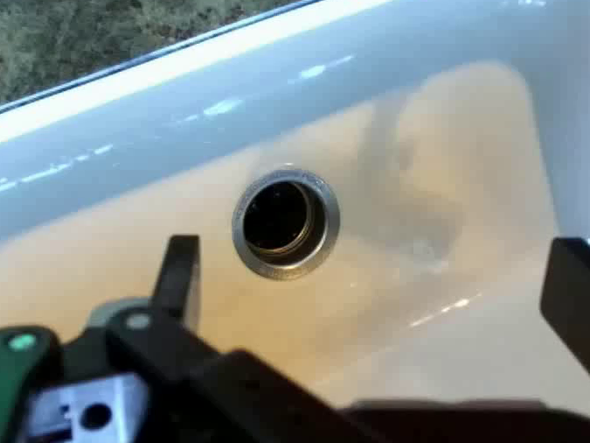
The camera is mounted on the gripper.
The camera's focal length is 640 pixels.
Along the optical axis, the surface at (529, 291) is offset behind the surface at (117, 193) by 163 millimetres.
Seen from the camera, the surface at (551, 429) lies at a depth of 97 millimetres.
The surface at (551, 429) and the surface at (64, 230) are 531 millimetres apart.
